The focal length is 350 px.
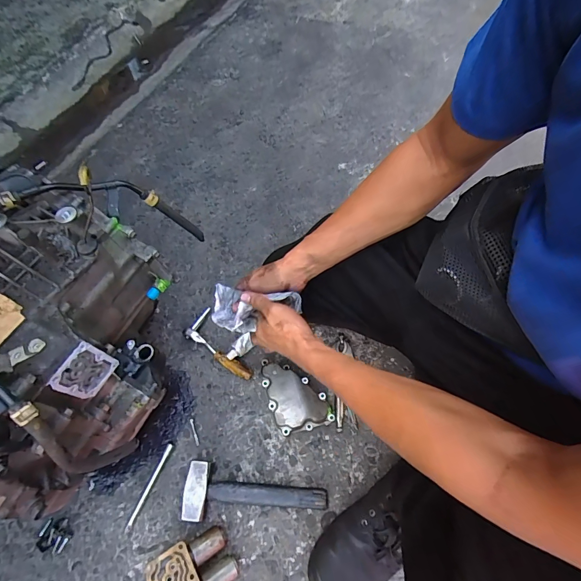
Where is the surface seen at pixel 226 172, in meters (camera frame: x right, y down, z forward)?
(-0.176, -0.323, 0.958)

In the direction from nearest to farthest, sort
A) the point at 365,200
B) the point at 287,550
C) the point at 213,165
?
the point at 365,200
the point at 287,550
the point at 213,165

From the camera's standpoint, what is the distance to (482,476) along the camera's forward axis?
0.819ft

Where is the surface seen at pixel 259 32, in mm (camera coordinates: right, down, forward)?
(-109, -921, 1247)

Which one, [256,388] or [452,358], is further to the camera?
[256,388]

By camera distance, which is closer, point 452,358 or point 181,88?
point 452,358

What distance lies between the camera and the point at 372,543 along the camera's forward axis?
52.2 centimetres

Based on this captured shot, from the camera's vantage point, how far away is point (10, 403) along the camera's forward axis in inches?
14.35

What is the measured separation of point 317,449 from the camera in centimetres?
65.7

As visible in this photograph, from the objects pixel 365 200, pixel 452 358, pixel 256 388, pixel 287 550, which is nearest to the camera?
pixel 452 358

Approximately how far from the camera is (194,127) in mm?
1027

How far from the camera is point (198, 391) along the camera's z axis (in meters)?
0.710

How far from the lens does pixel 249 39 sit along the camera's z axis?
1.214m

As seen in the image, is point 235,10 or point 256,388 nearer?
point 256,388

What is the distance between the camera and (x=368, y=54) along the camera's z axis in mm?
1179

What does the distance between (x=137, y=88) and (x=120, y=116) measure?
0.603 feet

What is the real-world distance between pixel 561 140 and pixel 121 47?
1529mm

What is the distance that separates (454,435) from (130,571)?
613 mm

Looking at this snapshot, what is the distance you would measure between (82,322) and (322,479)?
19.11 inches

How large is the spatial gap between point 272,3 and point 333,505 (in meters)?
1.629

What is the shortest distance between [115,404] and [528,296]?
547 millimetres

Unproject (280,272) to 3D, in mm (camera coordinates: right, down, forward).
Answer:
(-16, -27, 545)

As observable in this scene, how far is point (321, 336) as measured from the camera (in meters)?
0.754
